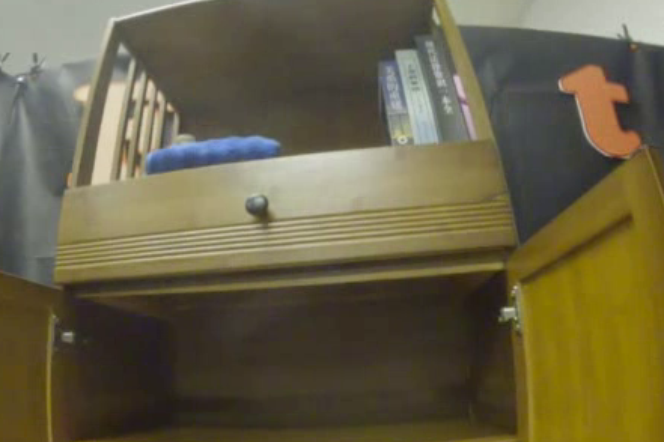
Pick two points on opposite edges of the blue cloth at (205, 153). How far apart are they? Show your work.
Real size ≈ 17.5 cm
Endpoints: (145, 162), (278, 143)
Size in the image = √((278 - 145)² + (162 - 143)²) = 134 px
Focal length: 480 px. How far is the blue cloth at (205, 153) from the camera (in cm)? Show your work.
Distance = focal length · real size / size in the image = 480 · 17.5 / 134 = 62.7 cm
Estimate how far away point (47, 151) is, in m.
1.009
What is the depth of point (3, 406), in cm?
43.9
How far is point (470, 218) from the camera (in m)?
0.481
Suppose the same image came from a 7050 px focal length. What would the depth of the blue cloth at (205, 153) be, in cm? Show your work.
Distance = focal length · real size / size in the image = 7050 · 17.5 / 134 = 920.7 cm
